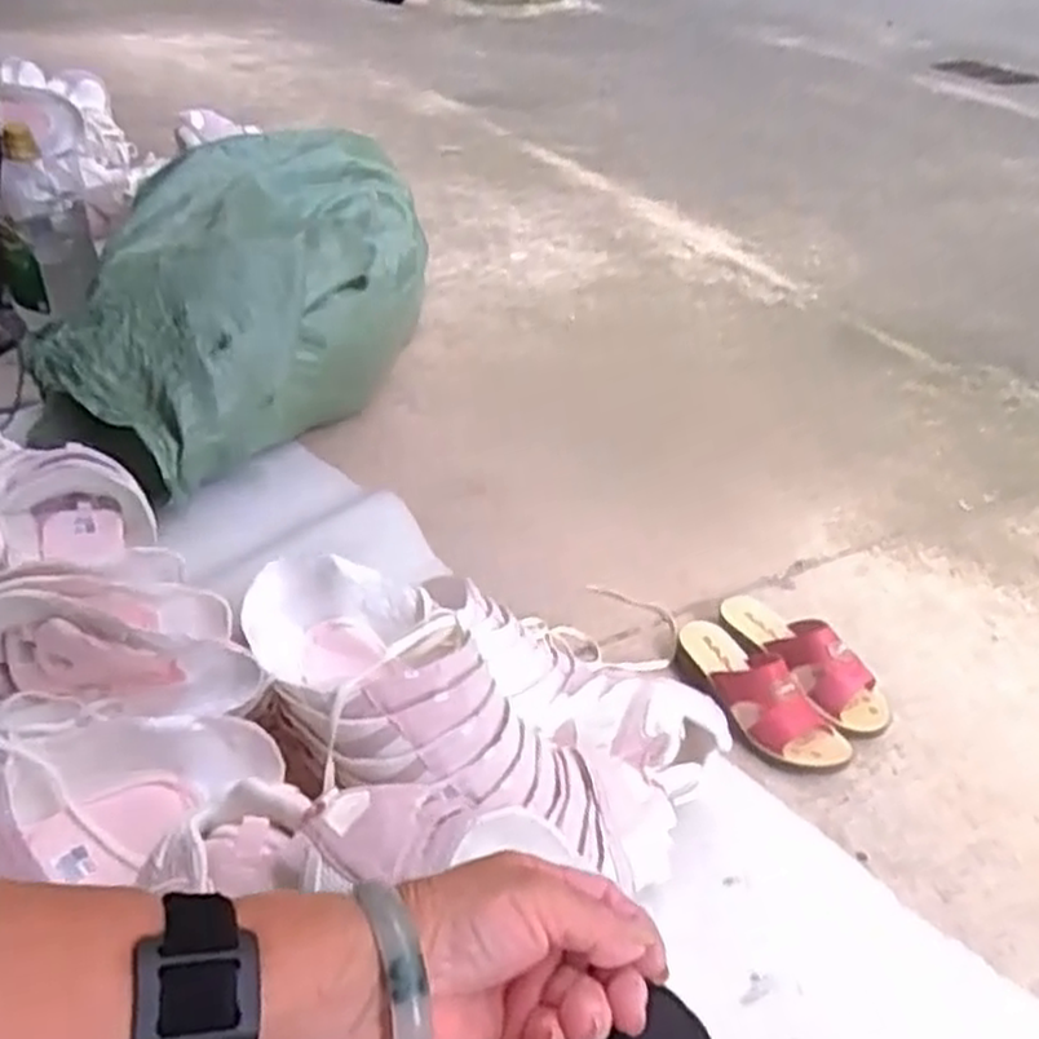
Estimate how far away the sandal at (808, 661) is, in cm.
107.5
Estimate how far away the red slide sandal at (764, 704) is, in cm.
102.4
